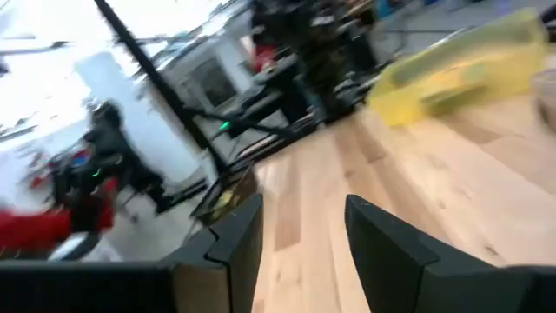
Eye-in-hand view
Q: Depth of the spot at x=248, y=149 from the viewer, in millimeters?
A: roughly 916 mm
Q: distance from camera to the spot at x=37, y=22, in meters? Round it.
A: roughly 3.54 m
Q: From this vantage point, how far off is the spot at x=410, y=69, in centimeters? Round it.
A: roughly 63 cm
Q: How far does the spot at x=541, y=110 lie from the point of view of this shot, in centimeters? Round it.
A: roughly 32 cm
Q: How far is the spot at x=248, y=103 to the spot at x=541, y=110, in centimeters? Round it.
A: roughly 110 cm
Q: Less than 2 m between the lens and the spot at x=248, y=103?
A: yes
